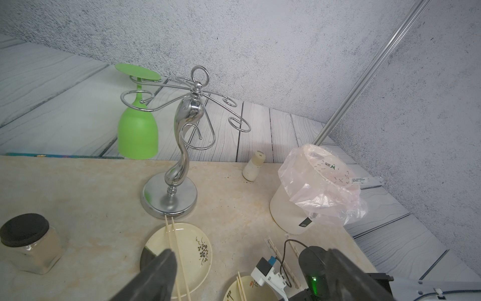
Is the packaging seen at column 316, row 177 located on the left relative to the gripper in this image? No
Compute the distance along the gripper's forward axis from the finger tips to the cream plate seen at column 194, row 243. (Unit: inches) 8.7 in
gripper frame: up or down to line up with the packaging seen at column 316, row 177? Down
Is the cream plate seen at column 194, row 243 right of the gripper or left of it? Left
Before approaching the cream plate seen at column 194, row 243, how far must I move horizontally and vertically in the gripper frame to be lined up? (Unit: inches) 5.1 in left and 10.8 in down
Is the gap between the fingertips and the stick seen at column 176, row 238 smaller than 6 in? No
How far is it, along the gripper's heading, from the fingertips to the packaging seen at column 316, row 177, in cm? 31.2 cm
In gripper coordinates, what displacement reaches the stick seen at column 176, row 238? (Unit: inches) 6.6 in left, 10.0 in down and 8.6 in forward
